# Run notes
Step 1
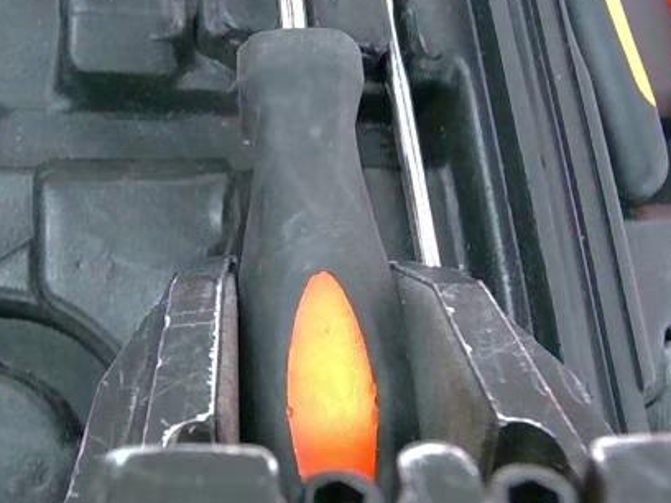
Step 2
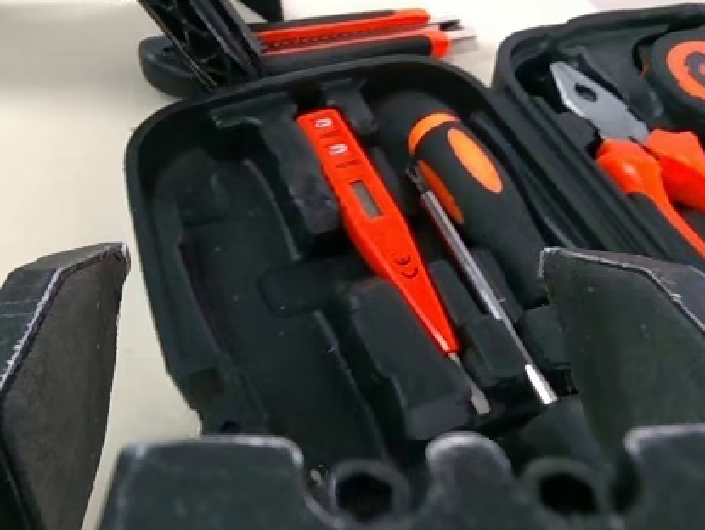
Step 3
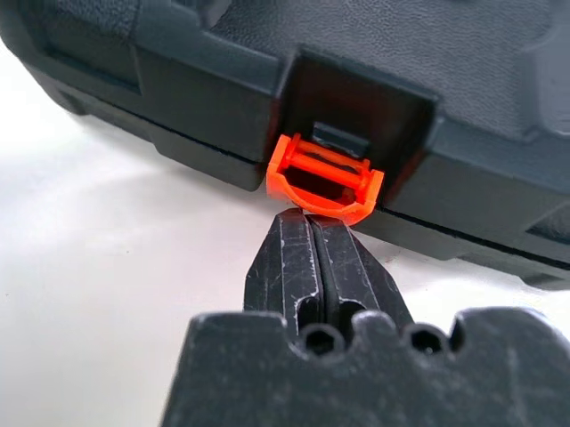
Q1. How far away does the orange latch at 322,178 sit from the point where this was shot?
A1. Roughly 8.5cm

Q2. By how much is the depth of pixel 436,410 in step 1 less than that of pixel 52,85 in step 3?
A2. 4.2cm

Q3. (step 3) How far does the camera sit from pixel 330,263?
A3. Roughly 6.9cm

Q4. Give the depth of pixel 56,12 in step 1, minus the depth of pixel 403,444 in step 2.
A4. -5.3cm

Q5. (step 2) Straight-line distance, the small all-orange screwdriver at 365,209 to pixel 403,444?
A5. Roughly 7.8cm

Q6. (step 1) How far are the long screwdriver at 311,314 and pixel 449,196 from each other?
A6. Roughly 7.2cm

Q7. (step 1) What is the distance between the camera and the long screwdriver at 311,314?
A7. Roughly 7.8cm

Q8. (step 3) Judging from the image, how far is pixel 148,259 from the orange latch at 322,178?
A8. Roughly 6.5cm

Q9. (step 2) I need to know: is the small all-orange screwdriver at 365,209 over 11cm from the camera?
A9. Yes

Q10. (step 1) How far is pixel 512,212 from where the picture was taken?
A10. Roughly 13.5cm

